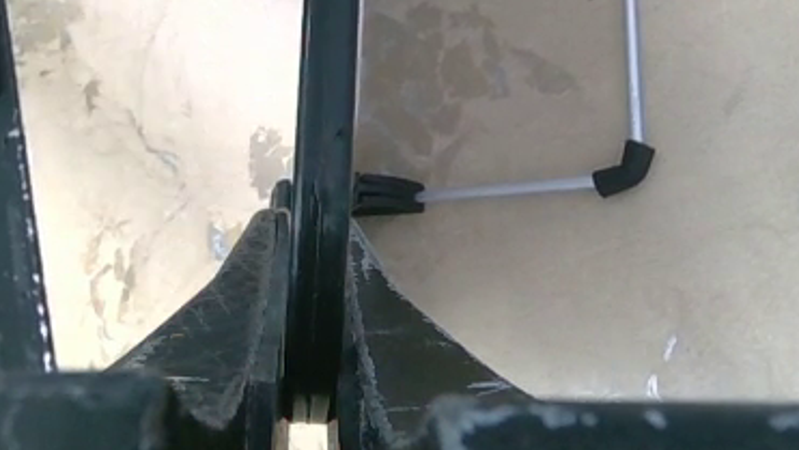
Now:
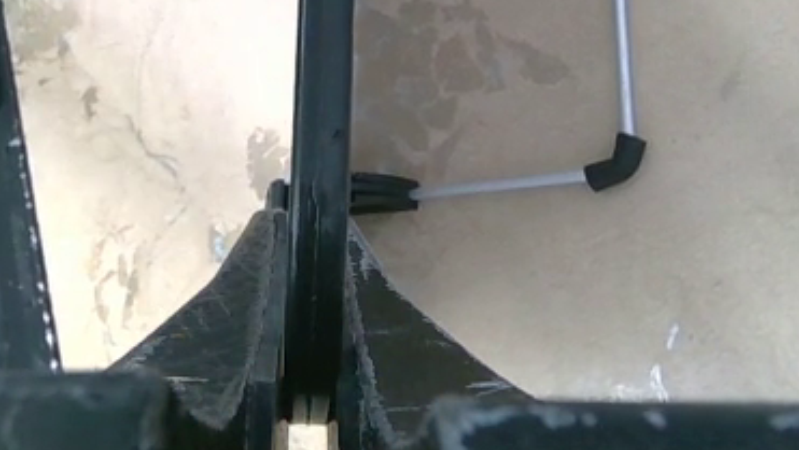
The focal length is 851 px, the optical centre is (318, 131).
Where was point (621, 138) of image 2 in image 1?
[630, 145]
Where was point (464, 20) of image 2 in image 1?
[471, 27]
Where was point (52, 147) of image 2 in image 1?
[51, 139]
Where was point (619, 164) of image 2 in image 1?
[627, 170]
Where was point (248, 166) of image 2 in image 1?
[250, 165]
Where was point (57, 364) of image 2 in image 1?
[50, 357]
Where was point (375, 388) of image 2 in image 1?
on the gripper
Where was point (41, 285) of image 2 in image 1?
[37, 276]
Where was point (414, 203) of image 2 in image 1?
[420, 206]
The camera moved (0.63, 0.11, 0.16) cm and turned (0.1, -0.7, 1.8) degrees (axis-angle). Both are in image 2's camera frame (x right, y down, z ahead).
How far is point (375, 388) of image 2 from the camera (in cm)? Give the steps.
Same point in image 1: it moves with the camera, so can't triangulate
Estimated depth ≈ 7.7 cm
